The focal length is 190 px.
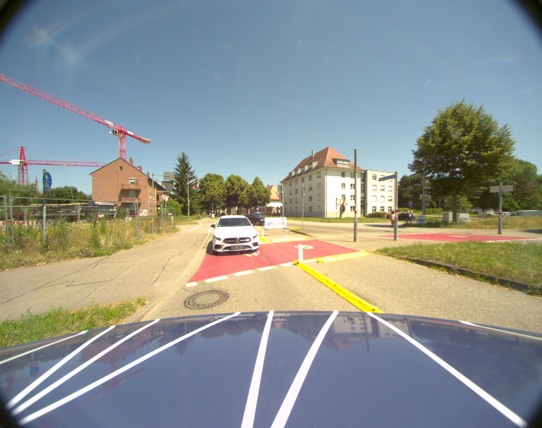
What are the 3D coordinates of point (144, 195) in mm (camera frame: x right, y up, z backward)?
(-27326, 4422, -40765)

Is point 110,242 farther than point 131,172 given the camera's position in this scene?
No

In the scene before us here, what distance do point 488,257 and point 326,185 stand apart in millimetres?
38726

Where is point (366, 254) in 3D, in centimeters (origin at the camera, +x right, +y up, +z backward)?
(356, -146, -718)

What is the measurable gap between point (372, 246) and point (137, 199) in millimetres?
44909

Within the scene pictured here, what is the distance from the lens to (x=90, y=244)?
6.51 meters

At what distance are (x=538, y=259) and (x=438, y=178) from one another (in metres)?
17.5

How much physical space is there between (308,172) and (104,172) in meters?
44.3

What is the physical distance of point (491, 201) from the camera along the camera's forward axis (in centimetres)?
6054

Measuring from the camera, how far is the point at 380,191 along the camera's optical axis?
4957 cm

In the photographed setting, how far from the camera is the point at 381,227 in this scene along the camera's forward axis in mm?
19964

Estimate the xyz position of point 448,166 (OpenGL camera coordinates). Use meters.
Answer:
(17.44, 4.92, -18.78)

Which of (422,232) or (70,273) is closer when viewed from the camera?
(70,273)

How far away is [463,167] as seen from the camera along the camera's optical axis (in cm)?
1723

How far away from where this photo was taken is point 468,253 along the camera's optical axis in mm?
6634

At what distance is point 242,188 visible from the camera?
231 ft

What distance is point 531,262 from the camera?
537 centimetres

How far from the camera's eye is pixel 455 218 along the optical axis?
19353mm

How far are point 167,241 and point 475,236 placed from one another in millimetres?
19906

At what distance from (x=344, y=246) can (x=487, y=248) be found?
5428 mm

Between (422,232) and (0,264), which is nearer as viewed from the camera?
(0,264)

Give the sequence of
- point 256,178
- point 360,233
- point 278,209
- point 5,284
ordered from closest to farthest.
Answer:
1. point 5,284
2. point 360,233
3. point 256,178
4. point 278,209

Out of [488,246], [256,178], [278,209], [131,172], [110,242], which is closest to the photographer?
[110,242]
